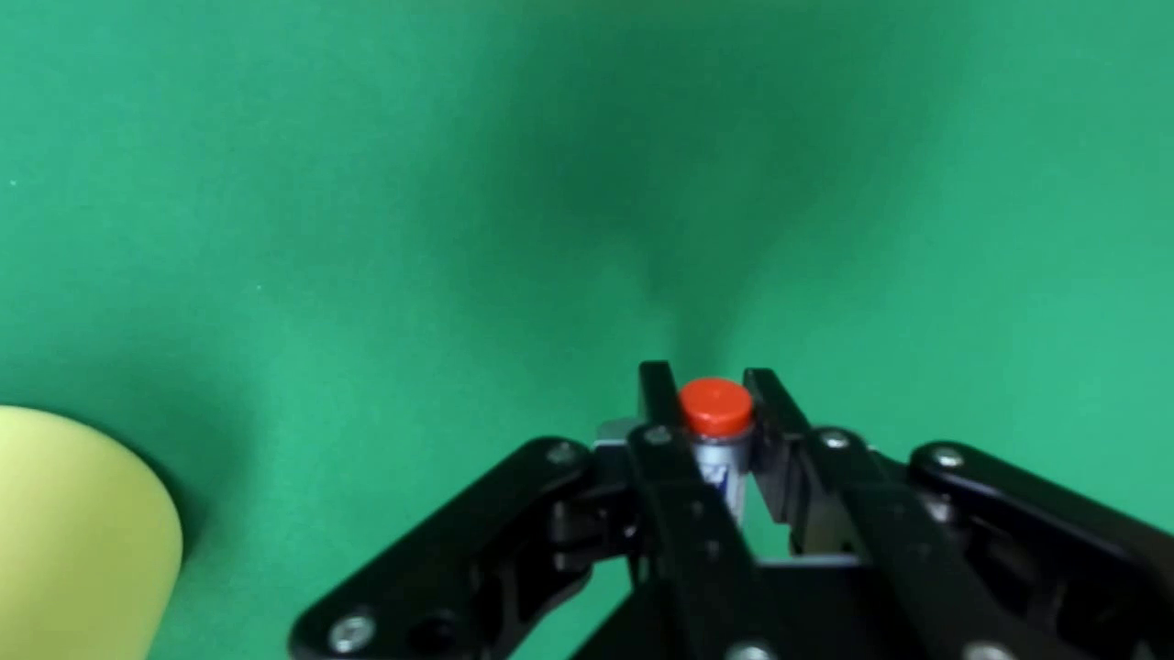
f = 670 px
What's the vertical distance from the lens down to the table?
The lens's height over the table is 18.9 cm.
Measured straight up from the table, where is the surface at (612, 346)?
Measured up from the table, the surface at (612, 346) is at 0.0 cm.
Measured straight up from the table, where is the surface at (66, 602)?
Measured up from the table, the surface at (66, 602) is at 6.0 cm.
